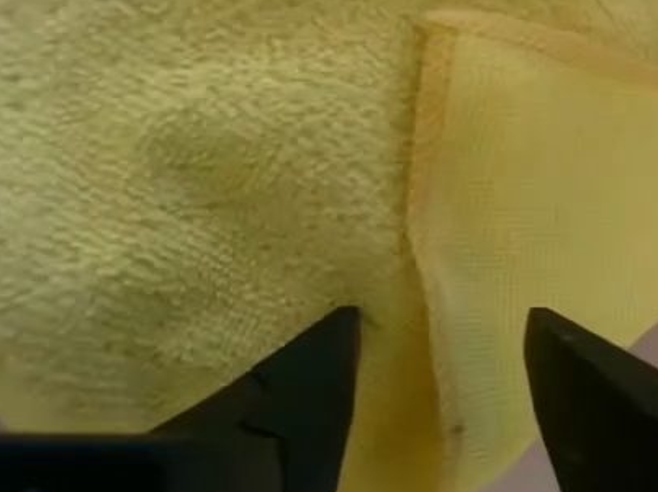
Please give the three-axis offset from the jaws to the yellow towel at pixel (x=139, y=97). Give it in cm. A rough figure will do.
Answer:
Left: 5cm, then up: 5cm, then back: 1cm
